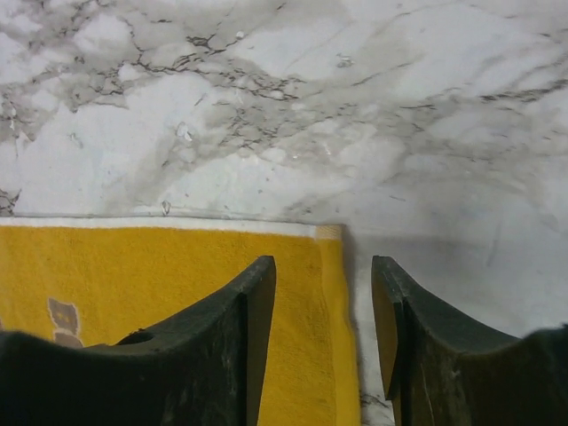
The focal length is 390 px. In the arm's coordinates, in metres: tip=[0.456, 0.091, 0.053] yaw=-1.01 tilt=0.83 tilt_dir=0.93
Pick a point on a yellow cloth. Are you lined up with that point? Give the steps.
Yellow cloth: pixel (74, 284)
Spot straight below the gripper: (355, 245)
Gap right in the picture ~ -0.203 m
Gap up in the picture ~ -0.040 m
Picture right, in the arm's axes = (cos(yaw), sin(yaw)) = (cos(-1.01), sin(-1.01)) = (0.532, -0.847)
Picture up, in the arm's axes = (-sin(yaw), cos(yaw)) = (0.847, 0.532)
Move = gap right * picture right + gap up * picture up = -0.203 * (0.532, -0.847) + (-0.040) * (0.847, 0.532) = (-0.142, 0.151) m
Goal = tip + move = (0.456, 0.091) + (-0.142, 0.151) = (0.314, 0.242) m
Length of the move = sqrt((-0.142)**2 + 0.151**2) = 0.207 m
Lined up (within 0.02 m)? 0.207 >= 0.02, so no
